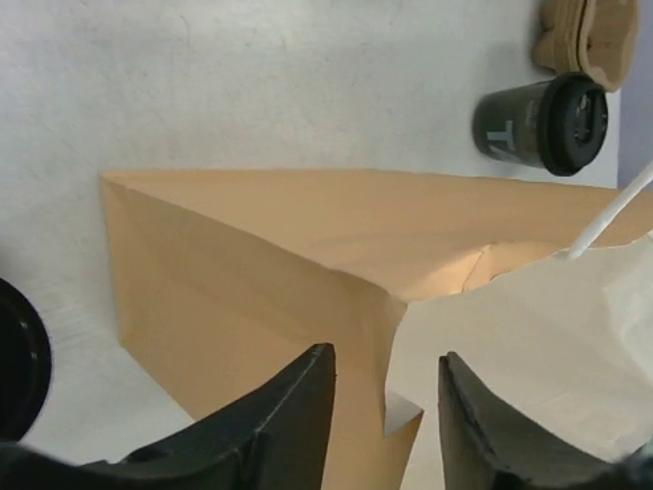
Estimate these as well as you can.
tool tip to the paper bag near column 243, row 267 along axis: 4.4 cm
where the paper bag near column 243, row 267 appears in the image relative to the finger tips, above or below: Above
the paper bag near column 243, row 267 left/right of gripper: Left
